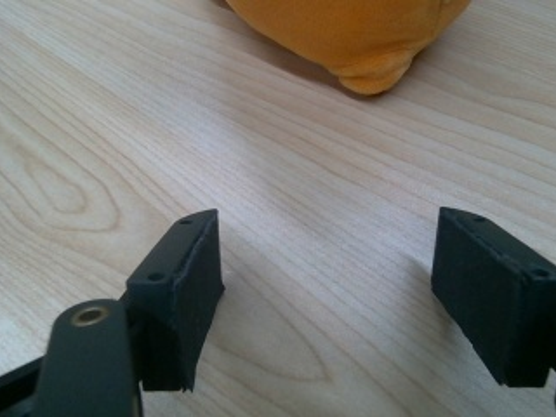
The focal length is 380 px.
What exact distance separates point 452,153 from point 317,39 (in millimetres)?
62

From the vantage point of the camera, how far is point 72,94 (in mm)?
153

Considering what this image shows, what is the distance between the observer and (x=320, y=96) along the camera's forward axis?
14.7 cm

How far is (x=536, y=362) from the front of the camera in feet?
0.209

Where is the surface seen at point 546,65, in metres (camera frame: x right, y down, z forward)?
(0.113, -0.060, 0.152)

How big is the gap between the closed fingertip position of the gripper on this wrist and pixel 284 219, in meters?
0.015

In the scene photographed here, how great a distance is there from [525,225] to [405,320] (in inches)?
2.04

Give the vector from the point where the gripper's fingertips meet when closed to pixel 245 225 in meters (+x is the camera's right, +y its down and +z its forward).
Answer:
(-0.024, -0.001, 0.008)

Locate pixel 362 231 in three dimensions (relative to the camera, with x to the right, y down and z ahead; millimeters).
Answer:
(26, 7, 116)

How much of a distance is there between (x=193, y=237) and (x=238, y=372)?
0.042 m

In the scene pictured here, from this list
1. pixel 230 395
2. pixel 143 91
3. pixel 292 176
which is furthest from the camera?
pixel 143 91

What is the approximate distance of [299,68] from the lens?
15.6 cm

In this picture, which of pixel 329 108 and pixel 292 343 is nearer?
pixel 292 343

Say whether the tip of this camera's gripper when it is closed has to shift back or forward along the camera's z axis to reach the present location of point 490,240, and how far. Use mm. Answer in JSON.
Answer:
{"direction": "back", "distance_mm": 40}

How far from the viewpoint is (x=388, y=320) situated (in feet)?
0.336

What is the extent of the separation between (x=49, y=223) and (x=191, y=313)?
78 millimetres

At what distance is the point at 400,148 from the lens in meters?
0.133

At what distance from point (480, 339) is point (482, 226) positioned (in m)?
0.023

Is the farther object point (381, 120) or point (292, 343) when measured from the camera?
point (381, 120)

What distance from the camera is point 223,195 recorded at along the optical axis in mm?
126

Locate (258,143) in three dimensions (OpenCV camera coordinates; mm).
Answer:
(-7, -23, 136)

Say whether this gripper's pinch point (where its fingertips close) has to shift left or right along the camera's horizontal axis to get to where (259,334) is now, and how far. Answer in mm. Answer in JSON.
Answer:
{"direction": "left", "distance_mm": 19}

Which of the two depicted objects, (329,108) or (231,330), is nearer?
(231,330)

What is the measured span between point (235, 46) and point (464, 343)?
143 millimetres

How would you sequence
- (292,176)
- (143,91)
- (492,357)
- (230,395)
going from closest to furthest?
(492,357)
(230,395)
(292,176)
(143,91)

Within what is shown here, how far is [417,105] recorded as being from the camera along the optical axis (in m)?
0.143

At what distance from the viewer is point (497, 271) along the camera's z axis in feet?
0.218
